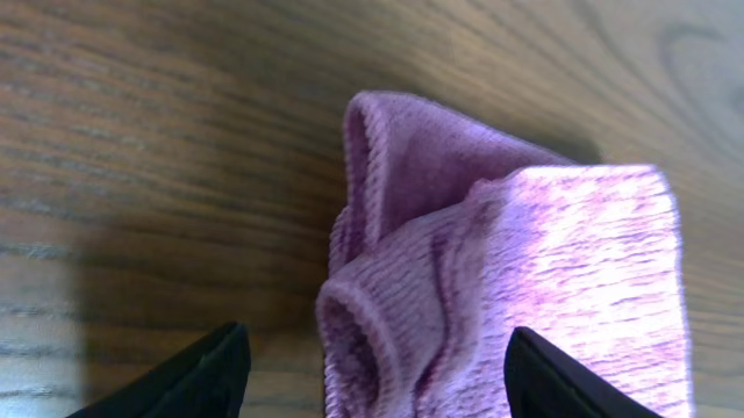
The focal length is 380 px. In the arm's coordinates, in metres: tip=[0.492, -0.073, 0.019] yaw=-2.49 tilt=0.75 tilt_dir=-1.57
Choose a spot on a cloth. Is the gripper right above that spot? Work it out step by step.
Cloth: pixel (492, 215)
Going straight down, the gripper lands at: (372, 343)
Gap right in the image ≈ 0.026 m
Gap up in the image ≈ 0.033 m
Image right, in the arm's axes = (cos(yaw), sin(yaw)) = (cos(-2.49), sin(-2.49)) = (-0.795, -0.606)
Image up, in the arm's axes = (-sin(yaw), cos(yaw)) = (0.606, -0.795)
Move = gap right * image right + gap up * image up = 0.026 * (-0.795, -0.606) + 0.033 * (0.606, -0.795) = (-0.001, -0.042) m
Target = tip + move = (0.492, -0.073) + (-0.001, -0.042) = (0.491, -0.115) m
Length of the move = sqrt((-0.001)^2 + (-0.042)^2) = 0.042 m
Lined up (within 0.02 m)? 0.042 >= 0.02, so no
